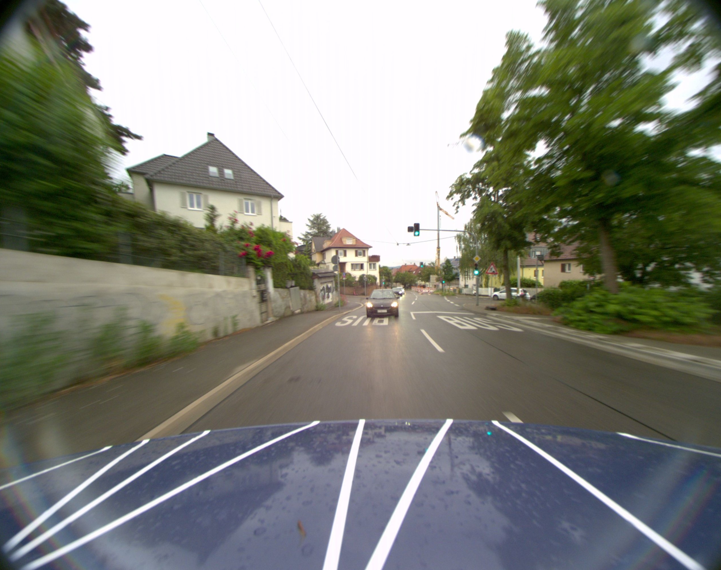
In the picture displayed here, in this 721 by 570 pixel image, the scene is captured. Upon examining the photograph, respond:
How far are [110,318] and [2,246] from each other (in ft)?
5.37

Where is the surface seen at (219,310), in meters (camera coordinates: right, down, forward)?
(-4.22, 0.76, 7.77)

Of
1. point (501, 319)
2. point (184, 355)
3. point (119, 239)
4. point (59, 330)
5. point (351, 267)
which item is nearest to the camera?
point (59, 330)

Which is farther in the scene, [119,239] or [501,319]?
[501,319]

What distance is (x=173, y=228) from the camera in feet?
20.4

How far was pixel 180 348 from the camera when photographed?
18.1 ft

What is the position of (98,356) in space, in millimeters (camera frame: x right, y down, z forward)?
(-4263, 1166, 4223)

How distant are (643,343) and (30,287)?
1243cm

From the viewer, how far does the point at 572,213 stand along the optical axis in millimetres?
8608

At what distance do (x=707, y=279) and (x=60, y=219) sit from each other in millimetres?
23359

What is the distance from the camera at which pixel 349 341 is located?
8042 millimetres

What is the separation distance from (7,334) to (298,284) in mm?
11888

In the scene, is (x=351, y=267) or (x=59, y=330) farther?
(x=351, y=267)

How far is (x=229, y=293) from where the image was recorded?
8.36m

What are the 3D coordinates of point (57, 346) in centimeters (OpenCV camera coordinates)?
(-437, 90, 376)

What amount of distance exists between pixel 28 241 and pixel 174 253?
256cm

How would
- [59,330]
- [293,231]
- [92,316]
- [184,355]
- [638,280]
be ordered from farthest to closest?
[293,231]
[638,280]
[184,355]
[92,316]
[59,330]

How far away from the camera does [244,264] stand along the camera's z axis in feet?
35.8

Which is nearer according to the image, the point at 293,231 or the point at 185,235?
the point at 185,235

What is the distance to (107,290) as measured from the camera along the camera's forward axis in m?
4.63

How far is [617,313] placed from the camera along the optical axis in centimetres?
711

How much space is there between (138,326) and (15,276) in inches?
74.7

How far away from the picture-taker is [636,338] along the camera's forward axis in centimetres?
694
